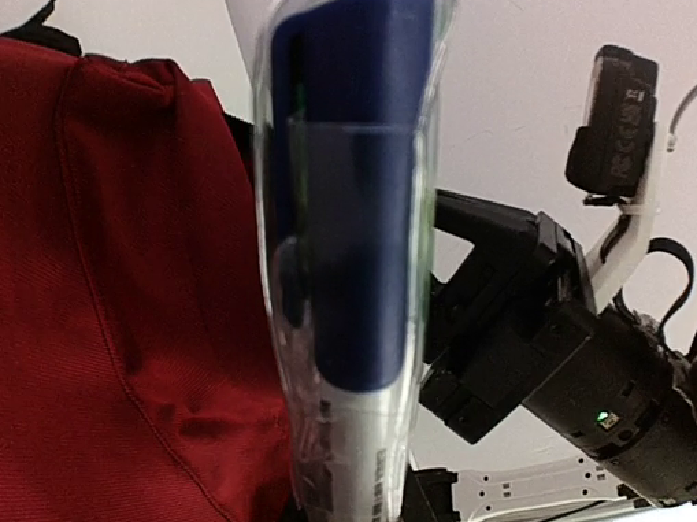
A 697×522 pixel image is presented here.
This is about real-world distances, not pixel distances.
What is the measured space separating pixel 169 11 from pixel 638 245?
0.539 metres

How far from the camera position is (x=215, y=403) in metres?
0.163

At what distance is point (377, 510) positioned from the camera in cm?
6.7

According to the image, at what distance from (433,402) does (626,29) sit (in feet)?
1.848

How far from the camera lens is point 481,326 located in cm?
15.6

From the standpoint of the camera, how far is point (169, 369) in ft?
0.498

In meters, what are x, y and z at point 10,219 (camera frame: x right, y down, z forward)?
(-0.100, -0.011, 0.112)

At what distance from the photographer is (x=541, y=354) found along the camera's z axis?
136mm

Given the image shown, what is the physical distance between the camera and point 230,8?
62.7 cm

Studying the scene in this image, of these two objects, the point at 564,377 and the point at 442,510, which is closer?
the point at 564,377

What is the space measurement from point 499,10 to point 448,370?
1.748 feet

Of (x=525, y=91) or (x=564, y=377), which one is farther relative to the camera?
(x=525, y=91)

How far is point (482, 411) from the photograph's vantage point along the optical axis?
0.149 meters

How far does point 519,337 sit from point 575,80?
0.508m

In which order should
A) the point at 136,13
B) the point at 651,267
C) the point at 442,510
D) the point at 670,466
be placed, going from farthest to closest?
the point at 651,267 > the point at 442,510 > the point at 136,13 > the point at 670,466

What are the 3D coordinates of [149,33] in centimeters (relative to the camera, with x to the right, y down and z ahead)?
(-21.8, -24.3, 43.3)

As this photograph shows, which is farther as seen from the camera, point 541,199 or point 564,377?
point 541,199

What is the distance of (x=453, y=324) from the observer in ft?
0.530

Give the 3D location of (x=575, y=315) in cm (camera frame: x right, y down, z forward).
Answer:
(7.0, 1.8, 13.1)

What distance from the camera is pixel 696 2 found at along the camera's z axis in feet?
1.379

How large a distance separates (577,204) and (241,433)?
0.532m

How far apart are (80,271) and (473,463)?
0.722 meters

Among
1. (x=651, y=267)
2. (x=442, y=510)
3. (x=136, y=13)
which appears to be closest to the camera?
(x=136, y=13)
